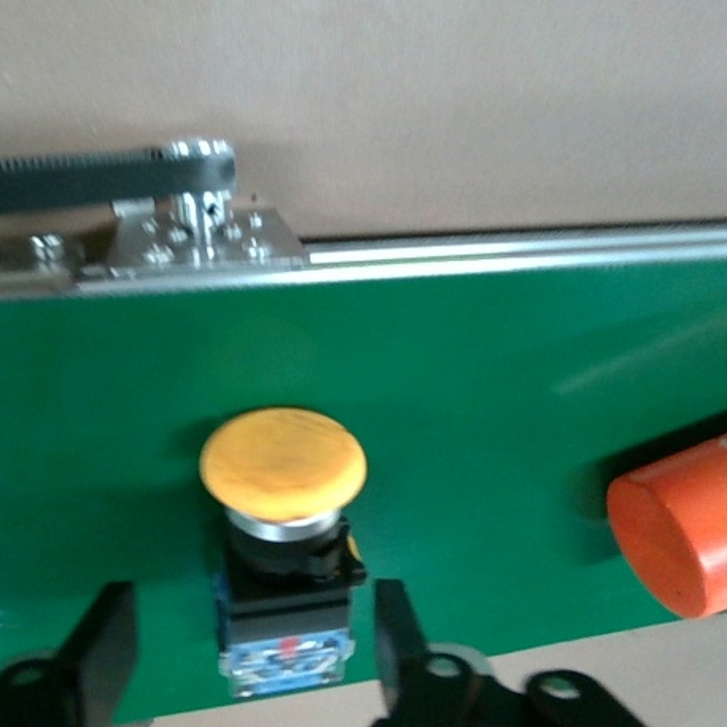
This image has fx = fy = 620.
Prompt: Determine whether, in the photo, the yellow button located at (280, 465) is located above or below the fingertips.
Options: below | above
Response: above

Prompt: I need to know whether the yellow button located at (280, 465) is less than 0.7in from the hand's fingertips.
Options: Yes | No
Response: No

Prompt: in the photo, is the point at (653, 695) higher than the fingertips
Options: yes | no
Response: no

